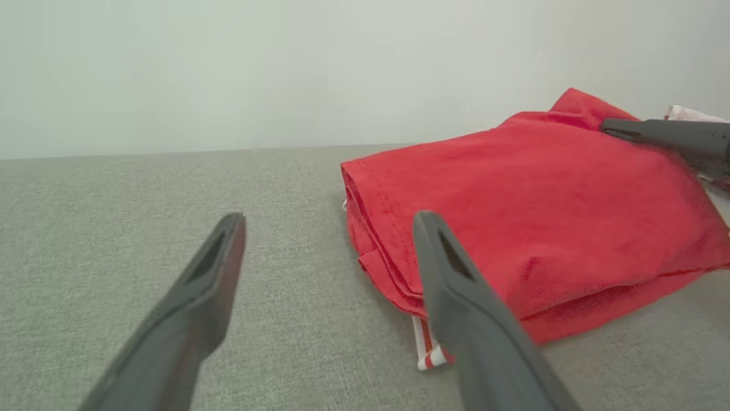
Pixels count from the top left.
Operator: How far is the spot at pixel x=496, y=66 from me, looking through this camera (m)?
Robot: 0.648 metres
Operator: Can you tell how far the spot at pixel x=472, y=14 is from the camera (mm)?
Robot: 593 millimetres
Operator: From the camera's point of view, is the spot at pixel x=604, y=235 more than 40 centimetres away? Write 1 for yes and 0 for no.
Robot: 0
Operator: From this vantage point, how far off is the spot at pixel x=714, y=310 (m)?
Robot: 0.275 metres
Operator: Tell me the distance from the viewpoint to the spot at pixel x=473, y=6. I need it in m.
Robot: 0.588 metres
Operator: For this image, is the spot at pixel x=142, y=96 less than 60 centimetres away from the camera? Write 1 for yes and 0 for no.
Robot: 1
